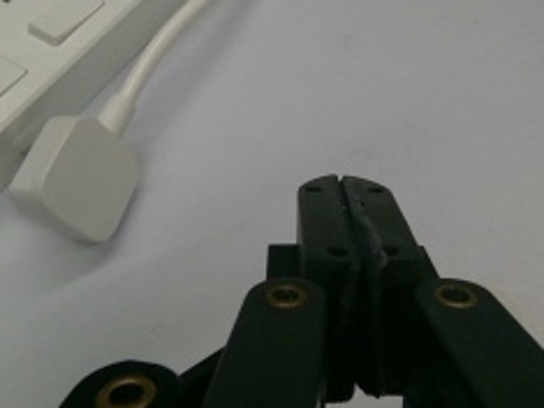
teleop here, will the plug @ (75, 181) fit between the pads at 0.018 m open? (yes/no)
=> No
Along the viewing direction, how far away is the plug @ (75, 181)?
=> 163 mm
